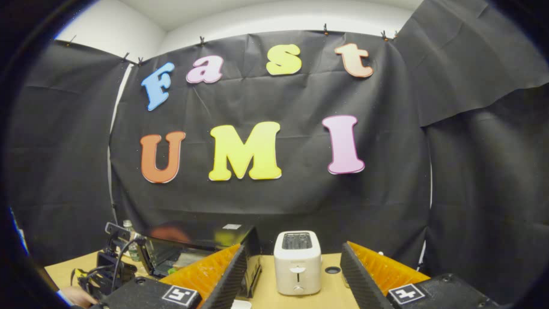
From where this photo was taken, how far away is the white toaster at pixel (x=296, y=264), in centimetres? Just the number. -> 40.0
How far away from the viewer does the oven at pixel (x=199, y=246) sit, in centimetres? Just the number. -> 38.3
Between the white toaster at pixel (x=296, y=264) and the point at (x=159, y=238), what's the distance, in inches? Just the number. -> 15.0
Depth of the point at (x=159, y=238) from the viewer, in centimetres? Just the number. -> 41.7
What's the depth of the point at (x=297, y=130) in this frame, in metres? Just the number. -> 0.869
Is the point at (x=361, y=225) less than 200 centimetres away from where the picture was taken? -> Yes
